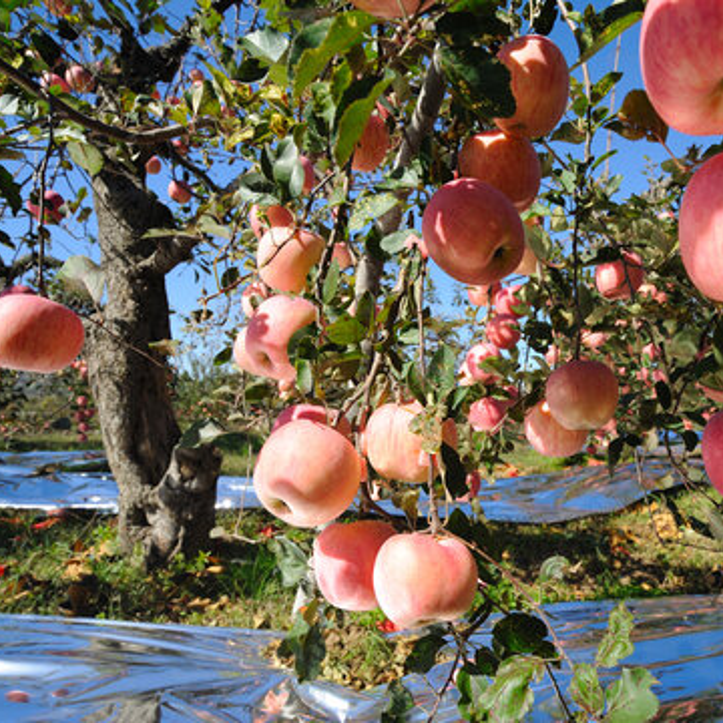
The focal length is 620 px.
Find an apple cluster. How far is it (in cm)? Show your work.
Position in the image: (364, 547)
Edges: (286, 408), (442, 619)
Apparent span = √((442 - 286)² + (619 - 408)²) = 262 px
Physical span ≈ 18.5 cm
Distance from the camera = focal length · physical span / apparent span = 620 · 18.5 / 262 = 43.8 cm
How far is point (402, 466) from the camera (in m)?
0.463
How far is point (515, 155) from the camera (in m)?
0.490
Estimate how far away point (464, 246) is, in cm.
44.9
